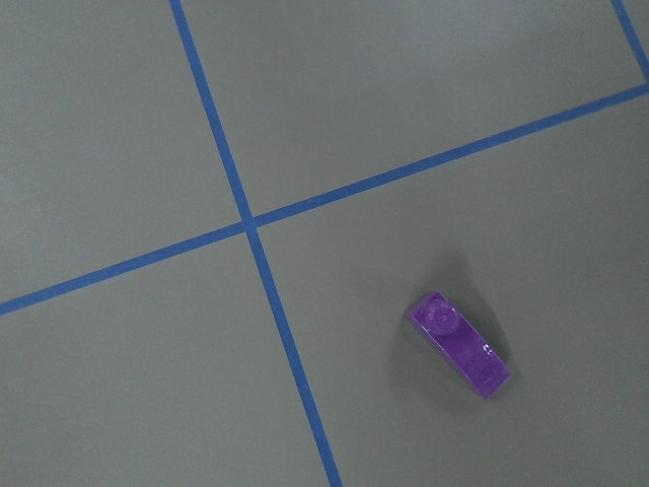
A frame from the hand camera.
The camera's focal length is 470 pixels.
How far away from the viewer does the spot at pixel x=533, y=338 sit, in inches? 16.3 in
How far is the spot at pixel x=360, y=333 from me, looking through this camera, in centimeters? 41.4 cm
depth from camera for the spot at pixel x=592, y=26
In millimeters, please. 448 mm
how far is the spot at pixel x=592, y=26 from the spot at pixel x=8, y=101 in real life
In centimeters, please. 55.5 cm
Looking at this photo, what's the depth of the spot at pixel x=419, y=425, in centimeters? 40.5 cm
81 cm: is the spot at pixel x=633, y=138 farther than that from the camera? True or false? false
